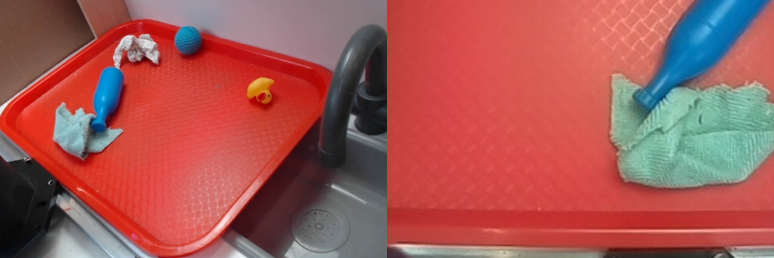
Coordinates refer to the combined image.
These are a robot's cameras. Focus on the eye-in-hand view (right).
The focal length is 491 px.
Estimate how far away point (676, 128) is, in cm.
29.4
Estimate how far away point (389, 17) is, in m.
0.320
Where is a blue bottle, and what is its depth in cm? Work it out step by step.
Location: (717, 24)
Opposite edges: (683, 15), (727, 51)
Size in the image = sqrt((727 - 683)^2 + (51 - 15)^2) = 57 px
True size ≈ 3.5 cm
Depth = focal length * true size / size in the image = 491 * 3.5 / 57 = 30.1 cm
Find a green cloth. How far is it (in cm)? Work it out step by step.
Location: (700, 132)
Opposite edges: (708, 184), (714, 87)
Size in the image = sqrt((714 - 708)^2 + (184 - 87)^2) = 97 px
True size ≈ 6.0 cm
Depth = focal length * true size / size in the image = 491 * 6.0 / 97 = 30.4 cm
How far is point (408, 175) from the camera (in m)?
0.308
